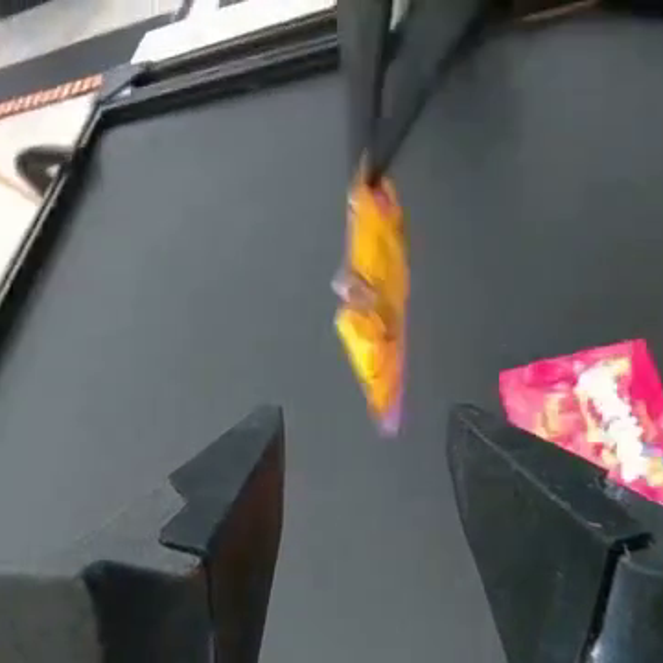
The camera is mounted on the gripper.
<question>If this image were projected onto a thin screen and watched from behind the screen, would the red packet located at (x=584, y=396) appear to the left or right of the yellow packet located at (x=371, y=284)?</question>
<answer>left</answer>
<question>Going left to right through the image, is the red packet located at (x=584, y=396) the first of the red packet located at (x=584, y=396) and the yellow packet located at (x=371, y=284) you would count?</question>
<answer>no</answer>
